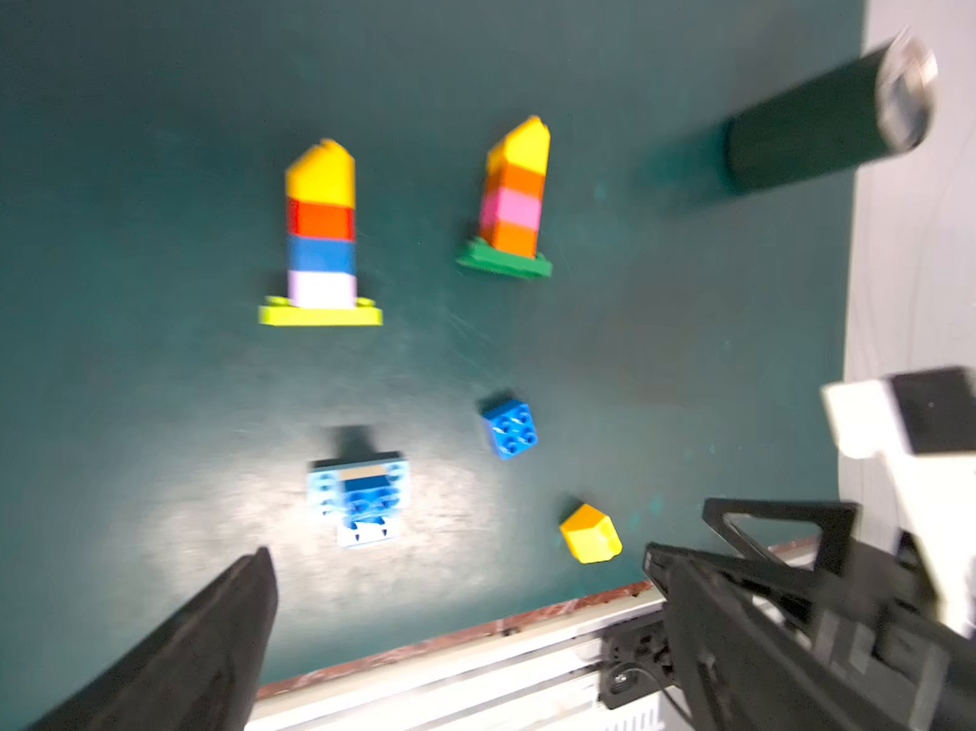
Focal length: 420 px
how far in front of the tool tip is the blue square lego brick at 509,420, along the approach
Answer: 20cm
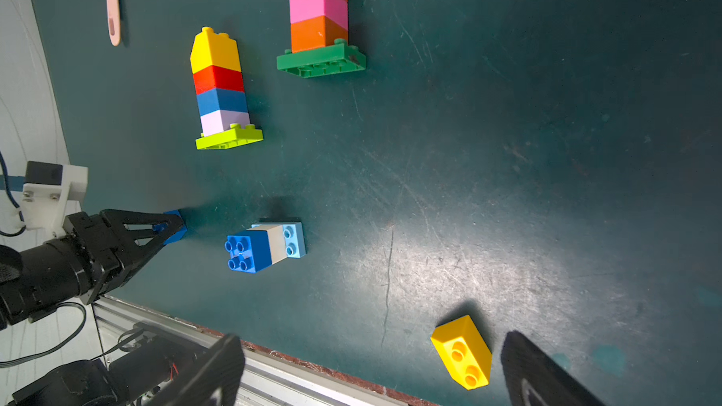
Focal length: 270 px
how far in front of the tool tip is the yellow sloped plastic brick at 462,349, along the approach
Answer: 6cm
